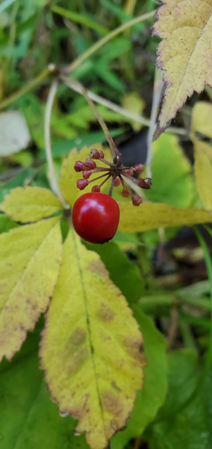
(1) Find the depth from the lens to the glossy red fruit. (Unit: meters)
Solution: 0.067 meters
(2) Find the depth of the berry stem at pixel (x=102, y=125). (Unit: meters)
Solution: 0.082 meters
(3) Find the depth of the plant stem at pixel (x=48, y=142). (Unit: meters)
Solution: 0.104 meters
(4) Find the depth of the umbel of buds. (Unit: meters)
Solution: 0.069 meters
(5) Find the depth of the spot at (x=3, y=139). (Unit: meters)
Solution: 0.155 meters
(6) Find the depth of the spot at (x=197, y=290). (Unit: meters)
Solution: 0.138 meters
